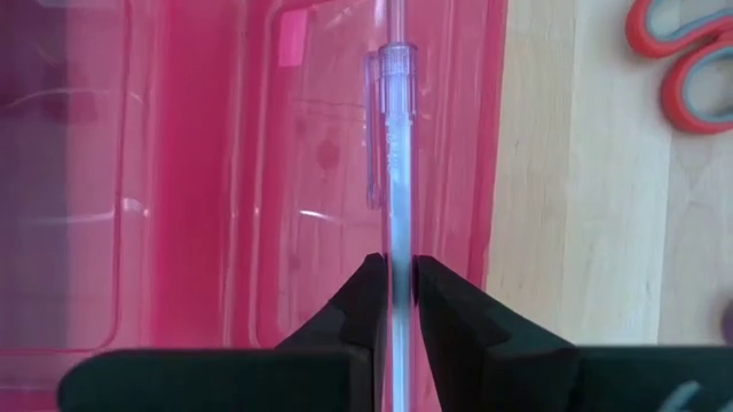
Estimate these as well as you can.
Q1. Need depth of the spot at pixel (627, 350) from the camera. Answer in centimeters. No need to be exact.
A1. 4cm.

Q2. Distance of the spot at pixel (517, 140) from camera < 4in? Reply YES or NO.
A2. NO.

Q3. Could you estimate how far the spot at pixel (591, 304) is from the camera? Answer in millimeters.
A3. 177mm.

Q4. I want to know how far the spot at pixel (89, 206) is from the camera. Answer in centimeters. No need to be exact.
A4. 18cm.

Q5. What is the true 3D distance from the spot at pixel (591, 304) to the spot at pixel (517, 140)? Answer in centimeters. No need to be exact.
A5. 9cm.

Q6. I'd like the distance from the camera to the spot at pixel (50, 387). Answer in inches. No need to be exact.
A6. 6in.

